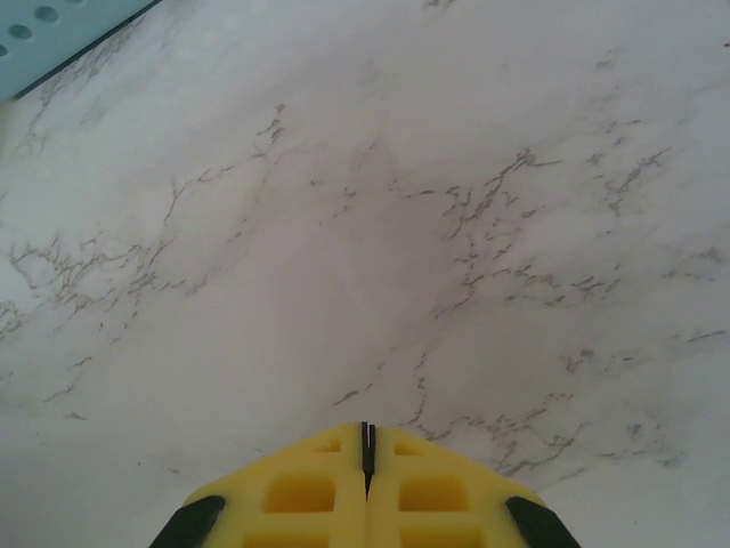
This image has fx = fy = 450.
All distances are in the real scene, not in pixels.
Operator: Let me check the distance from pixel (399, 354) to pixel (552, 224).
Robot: Measured in 3D, the distance from pixel (399, 354) to pixel (552, 224) is 6.0 centimeters.
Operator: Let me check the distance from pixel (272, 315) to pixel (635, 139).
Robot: Measured in 3D, the distance from pixel (272, 315) to pixel (635, 139) is 12.5 centimeters.
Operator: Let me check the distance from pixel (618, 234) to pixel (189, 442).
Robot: Measured in 3D, the distance from pixel (618, 234) to pixel (189, 442) is 15.4 centimeters.
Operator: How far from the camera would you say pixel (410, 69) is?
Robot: From the viewpoint of this photo, pixel (410, 69) is 15.6 centimeters away.
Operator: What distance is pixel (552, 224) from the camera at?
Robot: Relative to the camera, pixel (552, 224) sits at a depth of 13.2 centimeters.
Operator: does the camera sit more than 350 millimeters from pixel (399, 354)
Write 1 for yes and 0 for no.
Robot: 0
